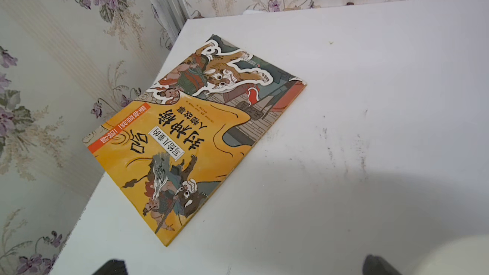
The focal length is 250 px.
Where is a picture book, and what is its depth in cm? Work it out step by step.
Location: (174, 143)
Edge pixels: (124, 193), (280, 68)
Size in pixels = √((280 - 124)² + (193 - 68)²) = 200 px
Real size ≈ 23.1 cm
Depth = focal length · real size / size in pixels = 250 · 23.1 / 200 = 28.9 cm
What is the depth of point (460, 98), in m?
0.253
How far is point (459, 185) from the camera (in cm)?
21.1
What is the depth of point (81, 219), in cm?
28.2
